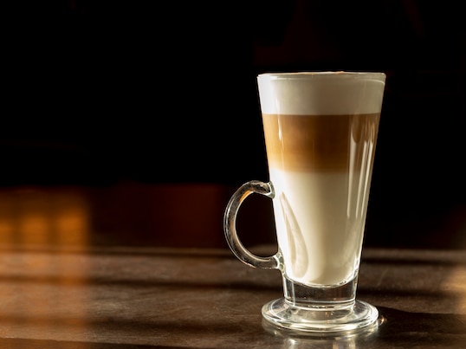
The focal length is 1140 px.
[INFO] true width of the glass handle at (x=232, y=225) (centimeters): 3.4
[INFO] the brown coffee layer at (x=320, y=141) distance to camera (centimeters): 65.1
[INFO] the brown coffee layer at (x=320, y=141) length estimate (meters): 0.064
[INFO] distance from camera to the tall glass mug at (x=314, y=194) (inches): 25.9
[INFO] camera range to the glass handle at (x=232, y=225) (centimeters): 67.9
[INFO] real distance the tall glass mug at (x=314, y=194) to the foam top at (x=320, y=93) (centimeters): 5.9
